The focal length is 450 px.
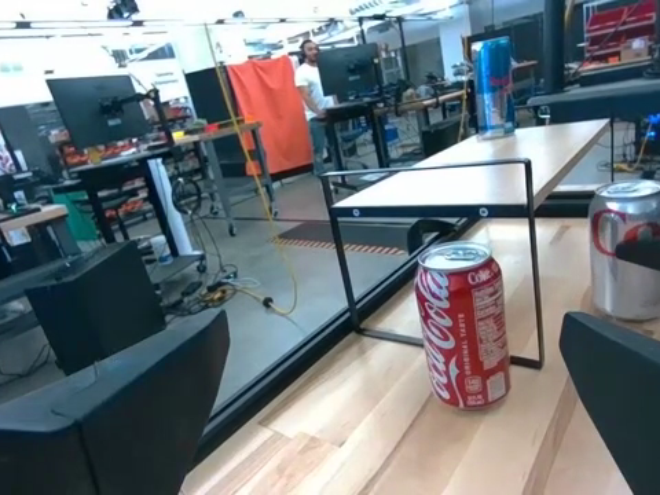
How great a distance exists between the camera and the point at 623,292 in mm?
394

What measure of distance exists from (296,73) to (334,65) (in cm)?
65.8

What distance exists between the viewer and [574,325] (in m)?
0.10

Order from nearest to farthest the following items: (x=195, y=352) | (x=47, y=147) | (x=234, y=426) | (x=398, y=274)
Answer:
(x=195, y=352) < (x=234, y=426) < (x=398, y=274) < (x=47, y=147)

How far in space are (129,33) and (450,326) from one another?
516.9 centimetres

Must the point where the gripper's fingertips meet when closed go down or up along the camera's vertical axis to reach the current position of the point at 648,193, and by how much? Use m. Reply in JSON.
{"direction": "up", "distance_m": 0.067}

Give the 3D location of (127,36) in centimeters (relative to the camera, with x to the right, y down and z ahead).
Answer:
(-200.2, -209.1, 452.0)

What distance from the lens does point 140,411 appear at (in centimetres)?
7.1

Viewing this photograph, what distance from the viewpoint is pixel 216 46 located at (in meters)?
4.76

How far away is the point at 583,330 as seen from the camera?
0.311ft

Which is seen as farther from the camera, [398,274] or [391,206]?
[398,274]

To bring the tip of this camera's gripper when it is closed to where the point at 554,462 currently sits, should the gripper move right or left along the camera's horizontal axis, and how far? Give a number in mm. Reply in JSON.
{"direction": "right", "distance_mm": 131}

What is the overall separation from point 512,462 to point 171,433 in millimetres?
279

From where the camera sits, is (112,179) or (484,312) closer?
(484,312)

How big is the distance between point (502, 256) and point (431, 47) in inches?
170.49

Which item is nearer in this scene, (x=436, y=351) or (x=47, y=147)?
(x=436, y=351)

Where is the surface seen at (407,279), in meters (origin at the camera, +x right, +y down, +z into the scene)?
(0.103, 0.043, 0.580)

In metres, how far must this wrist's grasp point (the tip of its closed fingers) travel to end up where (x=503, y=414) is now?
0.27

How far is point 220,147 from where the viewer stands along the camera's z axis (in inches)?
213.08

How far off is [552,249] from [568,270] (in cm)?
6.5

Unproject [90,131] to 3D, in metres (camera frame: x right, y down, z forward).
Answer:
(-1.477, -0.717, 2.829)

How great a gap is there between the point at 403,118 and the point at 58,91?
11.038 feet

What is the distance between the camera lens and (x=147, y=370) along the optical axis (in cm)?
7.4

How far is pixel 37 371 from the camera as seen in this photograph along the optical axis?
256.1 centimetres

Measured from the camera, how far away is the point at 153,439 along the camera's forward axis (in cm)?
7.5

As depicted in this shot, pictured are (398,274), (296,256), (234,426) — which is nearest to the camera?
(234,426)

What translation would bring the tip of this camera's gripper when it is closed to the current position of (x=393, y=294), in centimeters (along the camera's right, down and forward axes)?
(6.5, 4.0, 44.9)
